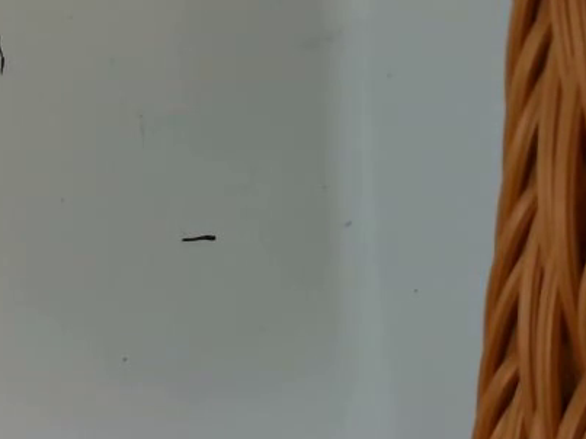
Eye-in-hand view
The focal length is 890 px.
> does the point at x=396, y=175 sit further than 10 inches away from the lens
yes
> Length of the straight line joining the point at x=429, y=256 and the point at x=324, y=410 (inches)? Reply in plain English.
About 3.3 inches apart.
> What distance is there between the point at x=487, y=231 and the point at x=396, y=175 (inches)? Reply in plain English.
I get 2.2 inches.
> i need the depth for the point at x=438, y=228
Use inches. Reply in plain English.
15.9 inches, roughly.
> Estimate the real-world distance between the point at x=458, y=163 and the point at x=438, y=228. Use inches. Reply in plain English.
approx 1.2 inches
